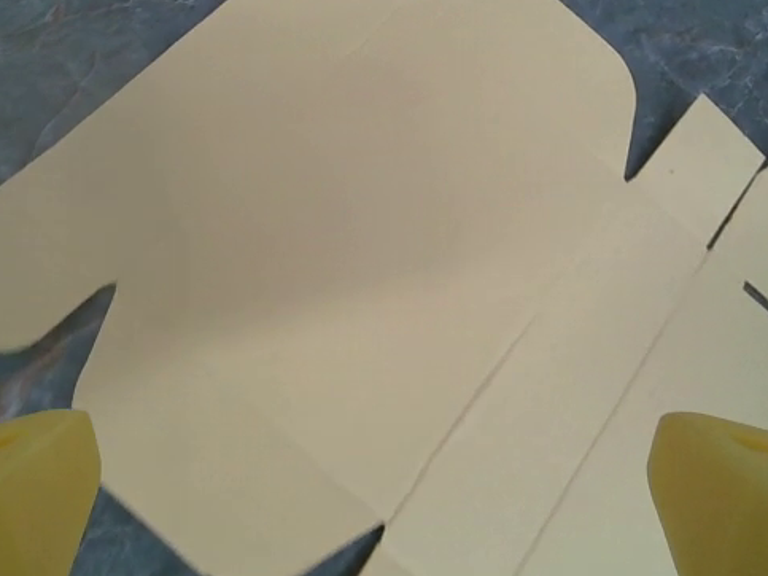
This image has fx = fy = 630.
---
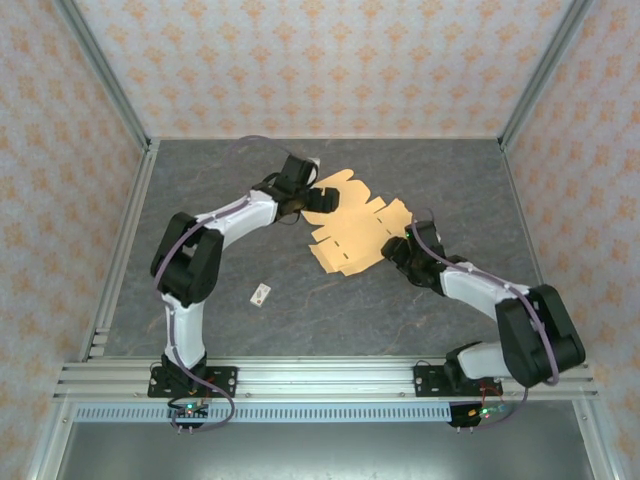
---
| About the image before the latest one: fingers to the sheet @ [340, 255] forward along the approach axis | 98mm. |
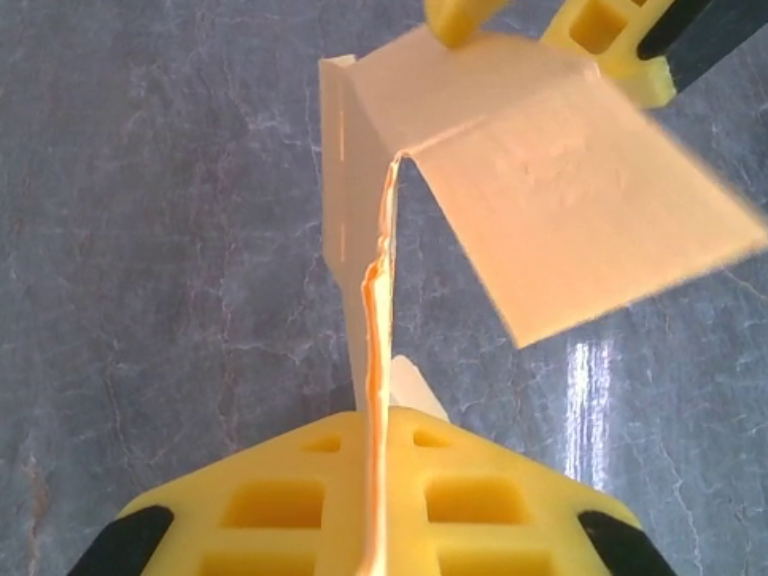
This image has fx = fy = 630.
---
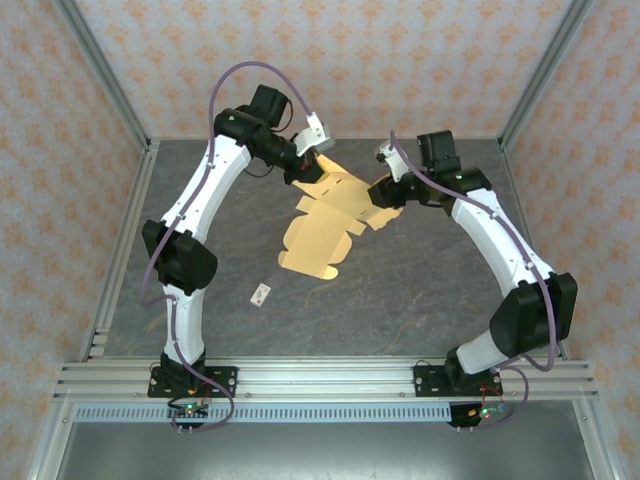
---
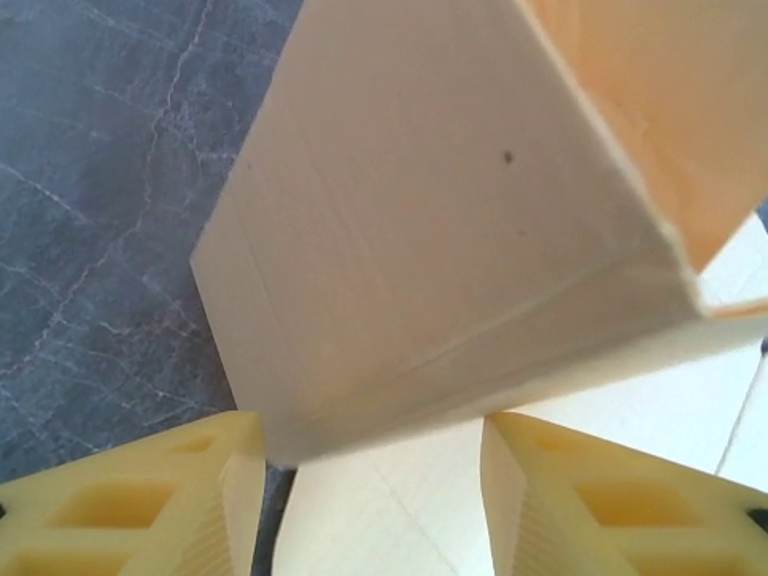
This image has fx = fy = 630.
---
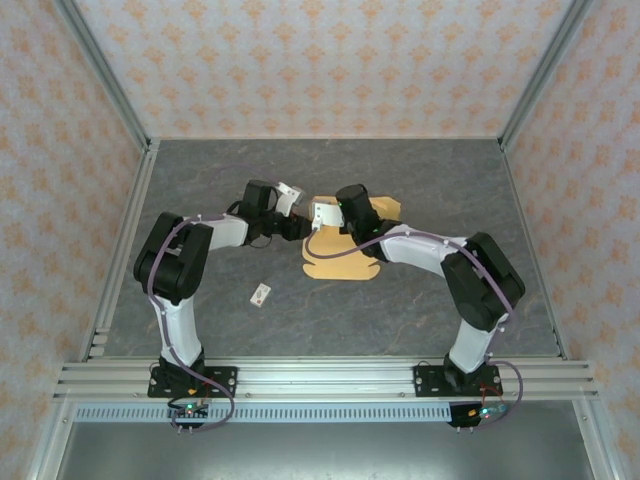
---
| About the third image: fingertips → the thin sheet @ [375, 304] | 23mm. |
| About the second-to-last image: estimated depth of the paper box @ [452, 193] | 66mm. |
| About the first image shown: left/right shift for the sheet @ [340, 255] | Left 10mm. |
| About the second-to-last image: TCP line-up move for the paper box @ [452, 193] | Right 8mm; up 45mm. |
